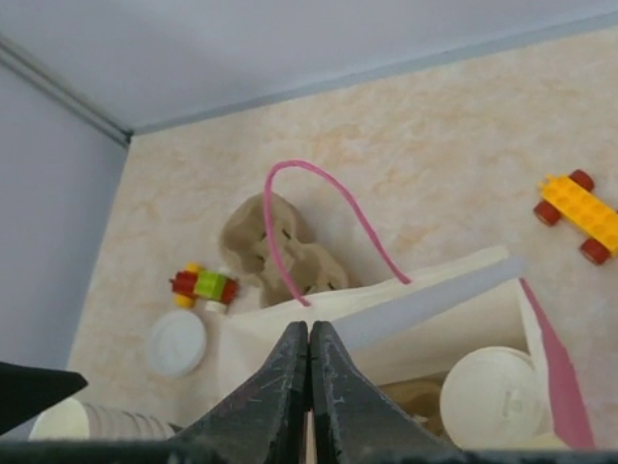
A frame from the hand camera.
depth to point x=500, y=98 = 27.2 inches
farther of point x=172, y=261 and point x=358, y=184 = Point x=172, y=261
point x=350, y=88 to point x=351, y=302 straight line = 20.3 inches
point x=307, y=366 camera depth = 4.4 inches
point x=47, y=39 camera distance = 34.9 inches
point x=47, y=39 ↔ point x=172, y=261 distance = 15.4 inches
